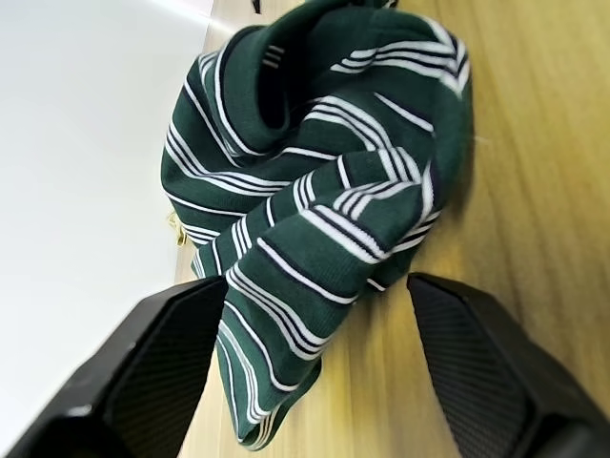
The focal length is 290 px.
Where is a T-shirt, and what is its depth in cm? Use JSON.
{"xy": [315, 191], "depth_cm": 11.2}
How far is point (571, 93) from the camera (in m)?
0.08
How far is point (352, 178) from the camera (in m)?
0.10
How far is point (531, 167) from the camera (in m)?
0.09
